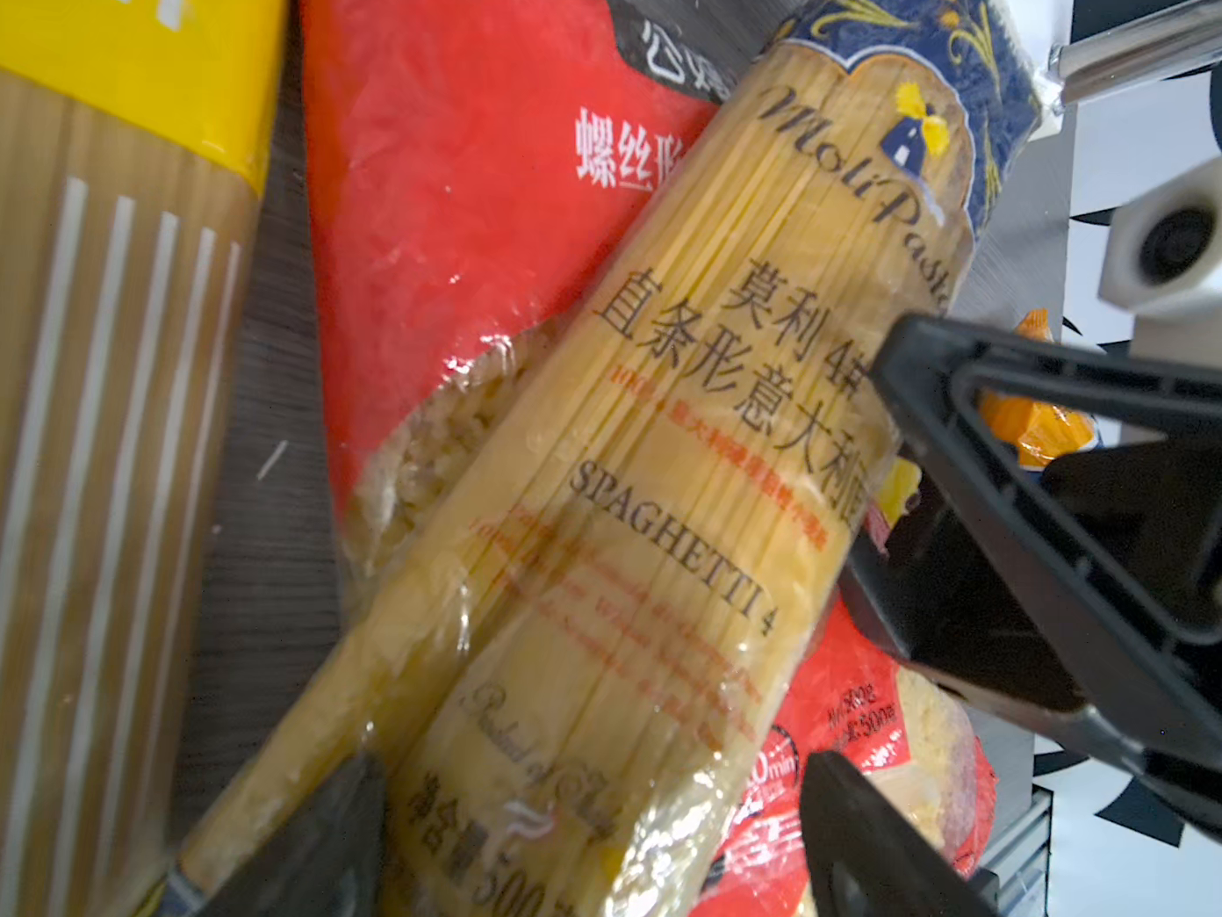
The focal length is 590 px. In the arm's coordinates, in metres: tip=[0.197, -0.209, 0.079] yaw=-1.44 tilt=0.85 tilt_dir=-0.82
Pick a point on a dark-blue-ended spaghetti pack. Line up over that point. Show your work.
Dark-blue-ended spaghetti pack: pixel (682, 495)
Spot straight below the gripper: (583, 788)
Error right in the image ≈ 0.019 m
Error up in the image ≈ 0.044 m
Image right, in the arm's axes = (cos(yaw), sin(yaw)) = (cos(-1.44), sin(-1.44)) = (0.130, -0.991)
Image up, in the arm's axes = (-sin(yaw), cos(yaw)) = (0.991, 0.130)
Move = error right × image right + error up × image up = 0.019 × (0.130, -0.991) + 0.044 × (0.991, 0.130) = (0.046, -0.013) m
Target = tip + move = (0.197, -0.209) + (0.046, -0.013) = (0.243, -0.222) m
Distance to move = √(0.046² + (-0.013)²) = 0.048 m
Lined up already (within 0.02 m)? 0.048 ≥ 0.02, so no
